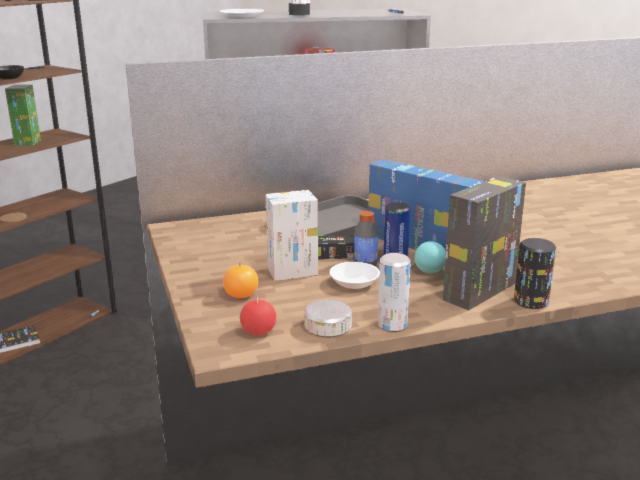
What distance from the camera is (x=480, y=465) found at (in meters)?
2.109

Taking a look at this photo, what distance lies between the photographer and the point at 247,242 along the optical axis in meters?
1.692

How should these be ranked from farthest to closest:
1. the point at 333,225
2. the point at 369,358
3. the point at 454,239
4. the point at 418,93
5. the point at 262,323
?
the point at 369,358, the point at 418,93, the point at 333,225, the point at 454,239, the point at 262,323

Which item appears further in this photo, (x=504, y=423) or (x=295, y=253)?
(x=504, y=423)

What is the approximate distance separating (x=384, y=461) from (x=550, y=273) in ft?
3.257

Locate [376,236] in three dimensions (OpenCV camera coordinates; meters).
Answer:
(0.119, -0.007, 1.539)

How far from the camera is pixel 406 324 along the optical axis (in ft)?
4.294

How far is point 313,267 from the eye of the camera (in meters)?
1.513

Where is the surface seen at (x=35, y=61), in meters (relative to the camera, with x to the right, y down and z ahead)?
(-1.543, -0.968, 3.967)

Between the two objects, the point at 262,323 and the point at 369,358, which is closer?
the point at 262,323

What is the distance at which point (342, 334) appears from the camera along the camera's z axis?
1.295 metres

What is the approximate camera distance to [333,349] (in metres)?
1.253

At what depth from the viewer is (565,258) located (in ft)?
5.252

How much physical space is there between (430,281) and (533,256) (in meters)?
0.233

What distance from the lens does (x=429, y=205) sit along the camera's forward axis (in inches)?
62.45

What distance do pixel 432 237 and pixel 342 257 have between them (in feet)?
0.665

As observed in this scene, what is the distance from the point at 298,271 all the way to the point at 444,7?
316.3 cm
